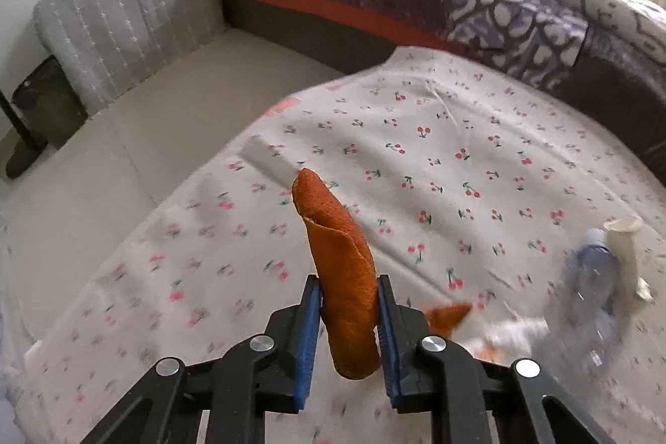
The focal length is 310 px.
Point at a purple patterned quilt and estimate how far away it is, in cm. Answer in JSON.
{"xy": [524, 7], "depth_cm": 35.9}
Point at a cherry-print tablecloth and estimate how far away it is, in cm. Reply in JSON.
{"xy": [449, 162], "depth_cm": 28.1}
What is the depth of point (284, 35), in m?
0.862
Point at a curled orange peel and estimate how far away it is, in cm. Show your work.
Location: (340, 262)
Opposite edges: (318, 277), (373, 263)
Size in pixels = sqrt((373 - 318)^2 + (277 - 263)^2) = 57 px
True size: about 2.2 cm
Distance from the camera = focal length * true size / size in pixels = 310 * 2.2 / 57 = 12.0 cm
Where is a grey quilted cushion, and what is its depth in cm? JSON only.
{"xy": [134, 7], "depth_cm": 67.4}
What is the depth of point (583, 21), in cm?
34.8
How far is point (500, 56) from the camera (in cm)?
41.8
